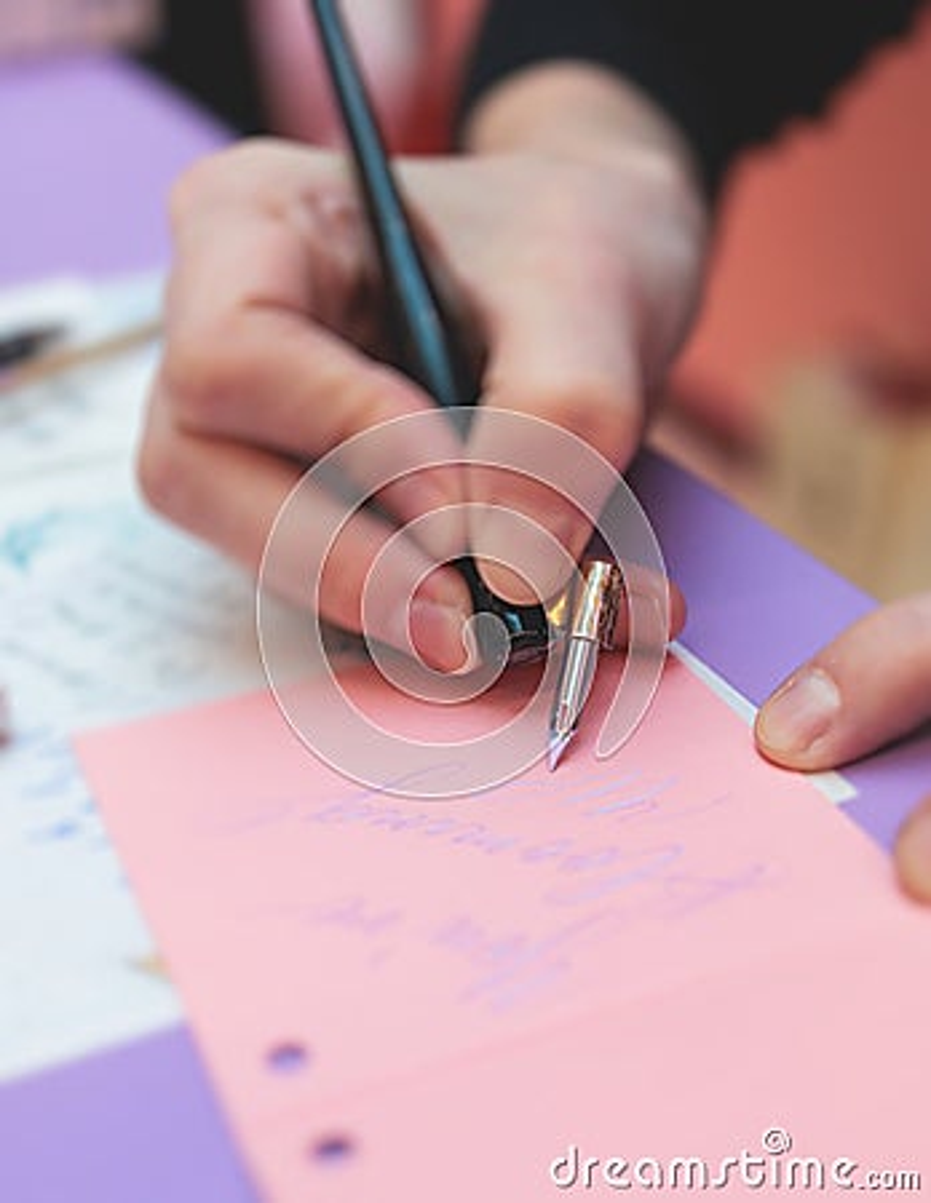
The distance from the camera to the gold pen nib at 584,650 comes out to 347 millimeters.
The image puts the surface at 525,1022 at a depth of 299 millimeters.
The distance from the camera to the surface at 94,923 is 316 millimeters.
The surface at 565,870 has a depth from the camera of 322 millimeters.
